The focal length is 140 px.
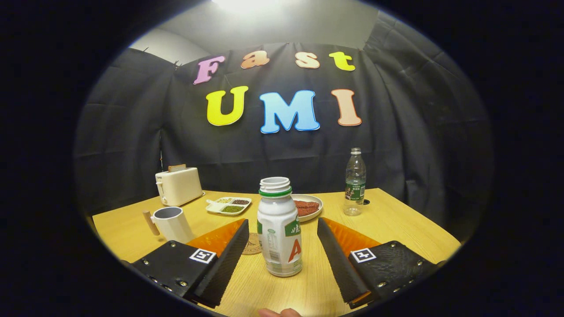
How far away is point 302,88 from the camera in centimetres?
81.2

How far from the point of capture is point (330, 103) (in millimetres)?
804

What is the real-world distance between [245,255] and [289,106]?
2.829 ft

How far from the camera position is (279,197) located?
0.150 m

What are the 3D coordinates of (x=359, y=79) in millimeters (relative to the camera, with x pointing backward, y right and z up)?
(-766, 533, 706)

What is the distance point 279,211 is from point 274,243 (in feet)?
0.159

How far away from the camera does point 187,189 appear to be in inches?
21.49

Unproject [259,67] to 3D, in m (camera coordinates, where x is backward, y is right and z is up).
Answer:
(-0.825, -0.194, 0.824)

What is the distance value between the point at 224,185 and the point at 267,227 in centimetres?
83.3

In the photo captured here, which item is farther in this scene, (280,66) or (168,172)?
(280,66)

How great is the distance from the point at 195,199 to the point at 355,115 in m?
1.058

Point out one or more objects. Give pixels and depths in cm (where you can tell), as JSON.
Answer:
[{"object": "clear water bottle", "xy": [354, 182]}, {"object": "wooden table", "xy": [396, 233], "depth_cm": 22.7}, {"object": "cream toaster", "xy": [178, 186], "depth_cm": 49.6}, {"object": "round brown coaster", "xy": [253, 243], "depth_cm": 26.4}, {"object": "white juice bottle", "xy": [279, 229], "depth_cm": 14.3}, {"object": "white cup", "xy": [172, 223], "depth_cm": 19.2}]

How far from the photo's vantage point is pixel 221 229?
112 millimetres

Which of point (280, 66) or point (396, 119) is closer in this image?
point (396, 119)

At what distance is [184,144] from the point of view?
899mm

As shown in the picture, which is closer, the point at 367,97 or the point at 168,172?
the point at 168,172

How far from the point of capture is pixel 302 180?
0.839 meters

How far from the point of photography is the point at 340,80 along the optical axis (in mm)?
790
